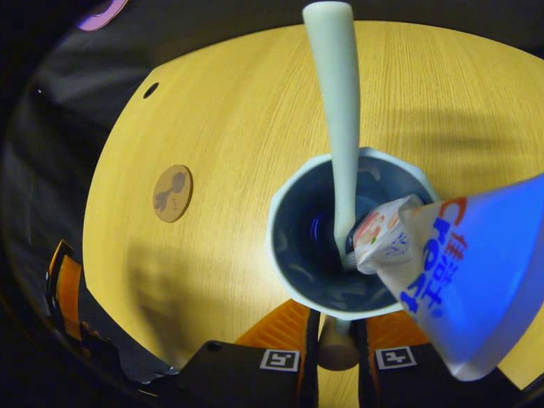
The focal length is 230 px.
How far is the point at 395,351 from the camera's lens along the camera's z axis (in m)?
0.055

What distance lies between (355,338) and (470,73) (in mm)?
337

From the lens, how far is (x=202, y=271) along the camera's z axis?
222mm

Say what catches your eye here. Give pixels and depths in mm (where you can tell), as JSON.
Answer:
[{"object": "toothbrush", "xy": [337, 115], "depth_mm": 61}, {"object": "coaster", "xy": [172, 192], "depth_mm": 267}, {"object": "cup", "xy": [278, 246], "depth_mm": 98}, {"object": "toothpaste", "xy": [486, 267]}]

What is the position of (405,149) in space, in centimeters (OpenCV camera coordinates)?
(12.3, -5.9, 17.6)

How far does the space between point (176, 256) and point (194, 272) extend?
3.5 centimetres

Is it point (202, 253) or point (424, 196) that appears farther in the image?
point (202, 253)

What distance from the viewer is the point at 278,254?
94 mm

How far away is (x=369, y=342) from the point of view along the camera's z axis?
0.068 m

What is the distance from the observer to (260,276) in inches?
7.71

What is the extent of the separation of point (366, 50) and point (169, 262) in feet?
1.329

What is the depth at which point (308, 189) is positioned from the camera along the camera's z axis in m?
0.106

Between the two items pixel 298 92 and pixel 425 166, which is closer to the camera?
pixel 425 166

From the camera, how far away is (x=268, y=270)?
195mm

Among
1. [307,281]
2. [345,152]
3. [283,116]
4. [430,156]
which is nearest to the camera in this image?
[345,152]

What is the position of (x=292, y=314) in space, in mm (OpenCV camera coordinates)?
(7, 65, 103)

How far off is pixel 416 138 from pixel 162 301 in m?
0.378

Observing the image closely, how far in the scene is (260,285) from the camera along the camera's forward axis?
194 mm
